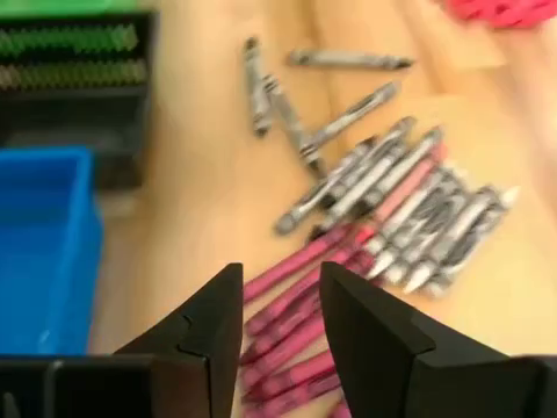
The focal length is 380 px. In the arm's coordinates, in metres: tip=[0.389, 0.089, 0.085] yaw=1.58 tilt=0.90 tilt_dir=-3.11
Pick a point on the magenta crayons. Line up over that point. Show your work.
Magenta crayons: pixel (301, 337)
Going straight down, the gripper lands at: (277, 339)
Offset right in the image ≈ 0.012 m
Offset up in the image ≈ 0.001 m
Image right, in the arm's axes = (cos(yaw), sin(yaw)) = (cos(1.58), sin(1.58)) = (-0.009, 1.000)
Image up, in the arm's axes = (-sin(yaw), cos(yaw)) = (-1.000, -0.009)
Move = offset right · image right + offset up · image up = 0.012 · (-0.009, 1.000) + 0.001 · (-1.000, -0.009) = (-0.001, 0.012) m
Goal = tip + move = (0.389, 0.089) + (-0.001, 0.012) = (0.388, 0.101) m
Length of the move = √((-0.001)² + 0.012²) = 0.012 m
Already lined up (within 0.02 m)? 0.012 < 0.02, so yes
